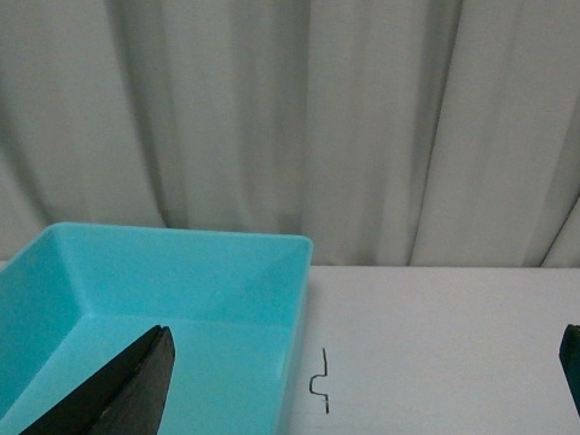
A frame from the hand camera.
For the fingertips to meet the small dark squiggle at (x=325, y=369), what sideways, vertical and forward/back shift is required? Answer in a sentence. The move that takes the tool tip to the small dark squiggle at (x=325, y=369), in its own frame, is 0.0 cm to the left, 25.1 cm down and 22.9 cm forward.
